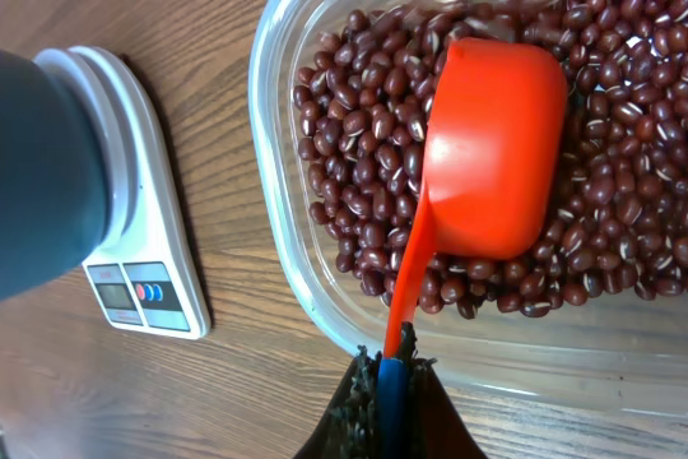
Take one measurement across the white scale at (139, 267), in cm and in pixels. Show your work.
Actual span ≈ 21.2 cm
Opposite edges: (83, 48), (157, 333)
Span in pixels = √((157 − 83)² + (333 − 48)²) = 294 px
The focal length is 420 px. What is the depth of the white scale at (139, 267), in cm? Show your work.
Depth = focal length × actual span ÷ span in pixels = 420 × 21.2 ÷ 294 = 30.3 cm
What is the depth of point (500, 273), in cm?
12.0
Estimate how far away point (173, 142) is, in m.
0.286
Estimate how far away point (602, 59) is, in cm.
11.6
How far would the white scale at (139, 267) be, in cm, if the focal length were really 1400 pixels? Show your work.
Depth = focal length × actual span ÷ span in pixels = 1400 × 21.2 ÷ 294 = 101.0 cm
